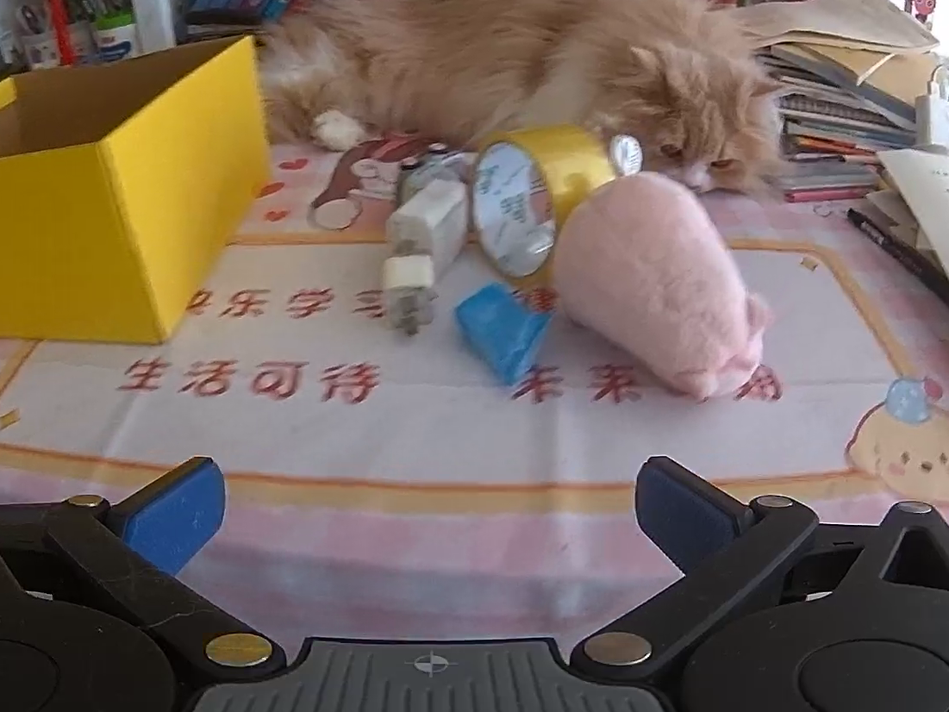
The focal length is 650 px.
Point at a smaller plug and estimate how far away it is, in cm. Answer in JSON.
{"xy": [408, 288], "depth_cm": 31.5}
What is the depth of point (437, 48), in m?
0.516
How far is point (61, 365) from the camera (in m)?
0.314
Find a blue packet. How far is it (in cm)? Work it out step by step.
Location: (502, 335)
Opposite edges: (474, 356), (532, 307)
Apparent size = sqrt((532 - 474)^2 + (356 - 307)^2) = 76 px
True size ≈ 3.6 cm
Distance from the camera = focal length * true size / apparent size = 650 * 3.6 / 76 = 30.8 cm
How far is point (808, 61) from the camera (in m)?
0.467
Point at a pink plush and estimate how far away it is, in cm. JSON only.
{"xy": [658, 288], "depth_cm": 25.0}
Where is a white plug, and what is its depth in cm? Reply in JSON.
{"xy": [430, 233], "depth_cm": 33.8}
